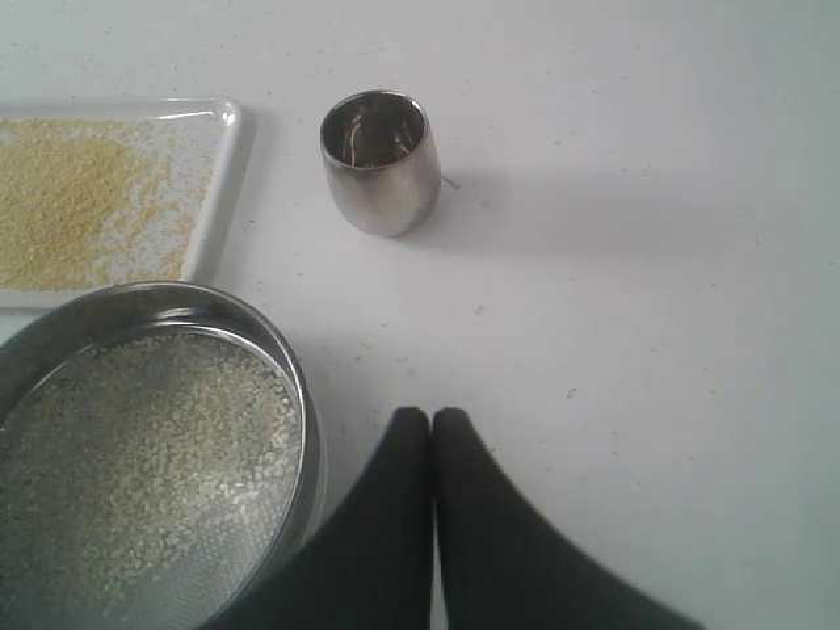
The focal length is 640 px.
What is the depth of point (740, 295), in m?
0.404
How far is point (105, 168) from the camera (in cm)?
50.1
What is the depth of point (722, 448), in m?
0.353
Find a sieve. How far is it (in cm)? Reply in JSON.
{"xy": [238, 545], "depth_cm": 31.2}
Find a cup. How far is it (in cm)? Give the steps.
Pixel: (377, 143)
Endpoints: (363, 92), (399, 233)
Apparent size = √((399 − 363)² + (233 − 92)²) = 146 px
Real size ≈ 9.4 cm
Distance from the camera = focal length × real size / apparent size = 640 × 9.4 / 146 = 41.2 cm
